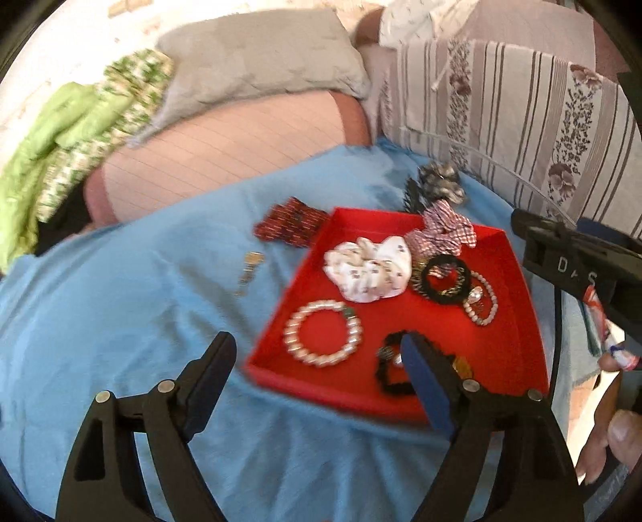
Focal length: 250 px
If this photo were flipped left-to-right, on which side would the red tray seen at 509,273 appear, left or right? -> left
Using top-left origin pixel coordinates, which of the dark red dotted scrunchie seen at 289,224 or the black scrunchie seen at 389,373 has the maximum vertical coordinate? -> the black scrunchie
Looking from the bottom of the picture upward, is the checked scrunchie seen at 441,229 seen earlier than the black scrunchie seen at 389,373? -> no
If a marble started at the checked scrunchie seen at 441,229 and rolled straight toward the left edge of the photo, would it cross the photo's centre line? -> yes
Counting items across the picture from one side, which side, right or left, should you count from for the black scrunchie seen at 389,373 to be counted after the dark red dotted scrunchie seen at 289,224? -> left
